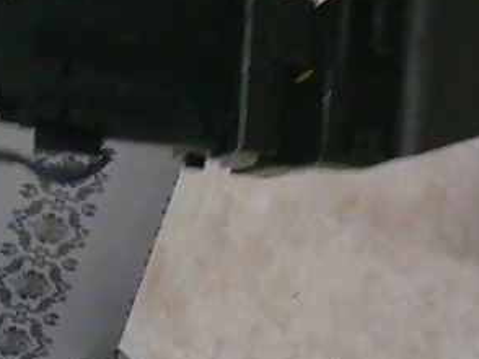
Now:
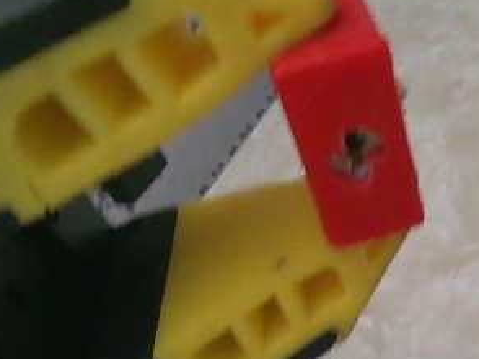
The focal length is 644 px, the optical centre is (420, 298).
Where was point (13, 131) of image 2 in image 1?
out of view
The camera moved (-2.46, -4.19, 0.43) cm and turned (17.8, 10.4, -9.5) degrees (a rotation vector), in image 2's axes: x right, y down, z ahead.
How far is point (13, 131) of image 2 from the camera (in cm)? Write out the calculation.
Same point in image 1: out of view, so can't triangulate
Depth ≈ 9.4 cm
